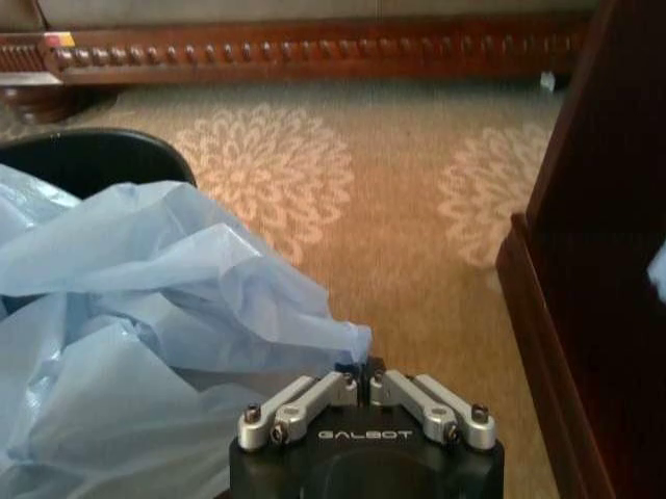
* **the point at (194, 149) depth value:** 72.2 cm.
* **the point at (440, 427) to the point at (338, 209) straight line:** 48.6 cm.
* **estimated depth of the point at (361, 270):** 51.2 cm.
* **real distance the point at (458, 246) to the point at (404, 182):** 14.7 cm.
* **distance from camera to the point at (338, 209):** 59.2 cm.
* **the point at (404, 182) depth estimate:** 62.4 cm.
* **the point at (560, 66) behind the point at (440, 427) (depth):** 55.2 cm.
* **measured distance the point at (560, 66) to the point at (361, 270):** 53.3 cm.
